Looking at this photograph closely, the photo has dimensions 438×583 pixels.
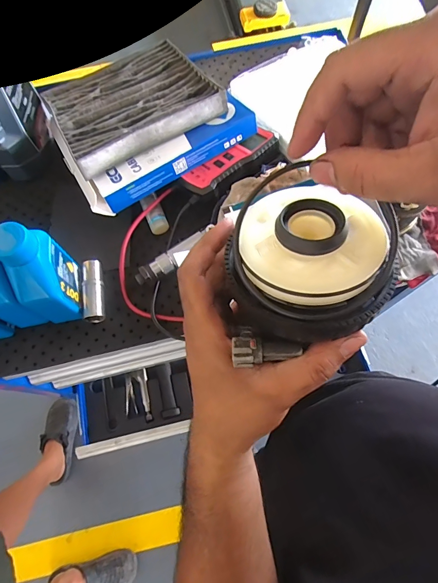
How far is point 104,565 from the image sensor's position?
1137mm

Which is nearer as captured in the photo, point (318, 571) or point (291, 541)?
point (318, 571)

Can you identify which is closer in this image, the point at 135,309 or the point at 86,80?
the point at 135,309

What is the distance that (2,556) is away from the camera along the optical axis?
0.798 meters

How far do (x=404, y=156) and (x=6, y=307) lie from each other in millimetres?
410

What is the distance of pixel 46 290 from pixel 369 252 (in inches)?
13.02

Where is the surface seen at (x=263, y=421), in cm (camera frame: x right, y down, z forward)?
(2.8, 8.1, 22.0)

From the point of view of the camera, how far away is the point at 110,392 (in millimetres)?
743

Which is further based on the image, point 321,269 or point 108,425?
point 108,425

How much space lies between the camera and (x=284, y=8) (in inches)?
74.16

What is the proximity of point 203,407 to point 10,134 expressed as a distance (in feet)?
1.551

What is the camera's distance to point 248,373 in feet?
0.714

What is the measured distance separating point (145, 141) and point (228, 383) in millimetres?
359

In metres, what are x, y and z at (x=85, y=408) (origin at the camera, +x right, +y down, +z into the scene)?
(-0.272, 0.237, 0.715)

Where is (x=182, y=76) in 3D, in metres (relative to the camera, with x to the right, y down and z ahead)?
(-0.052, -0.308, 0.504)

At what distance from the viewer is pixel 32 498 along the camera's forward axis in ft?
3.524

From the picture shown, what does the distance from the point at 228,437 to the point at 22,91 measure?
0.536 m

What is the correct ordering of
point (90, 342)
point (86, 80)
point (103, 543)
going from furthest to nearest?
point (103, 543) > point (86, 80) > point (90, 342)

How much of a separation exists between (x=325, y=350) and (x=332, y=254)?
0.181ft

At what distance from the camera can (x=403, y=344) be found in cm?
139.2

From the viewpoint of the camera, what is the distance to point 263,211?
0.215m

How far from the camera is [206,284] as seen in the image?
0.230 metres

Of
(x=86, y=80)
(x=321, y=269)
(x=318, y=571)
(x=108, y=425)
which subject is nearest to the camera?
(x=321, y=269)
